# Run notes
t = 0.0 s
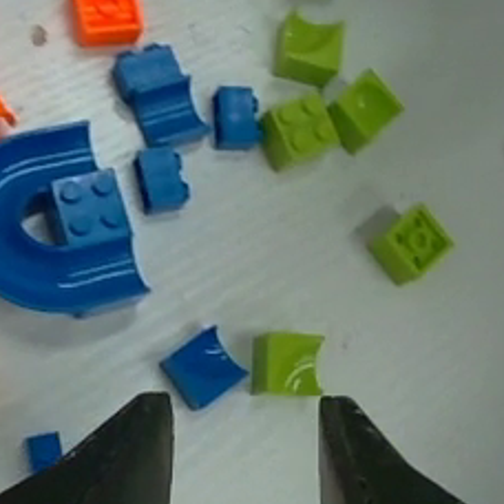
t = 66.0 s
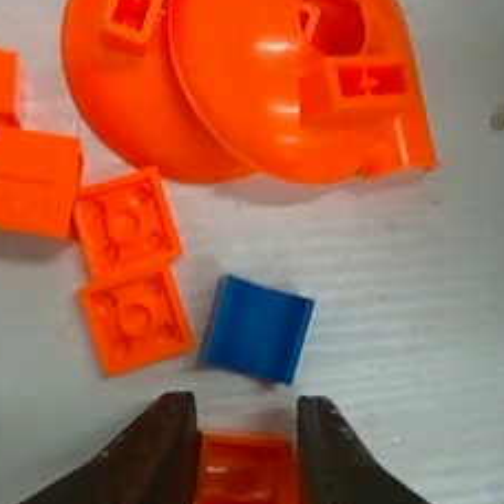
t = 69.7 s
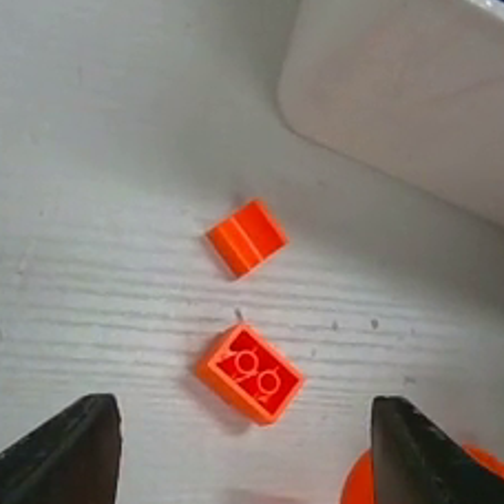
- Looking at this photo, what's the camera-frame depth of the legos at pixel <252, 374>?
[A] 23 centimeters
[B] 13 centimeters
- A
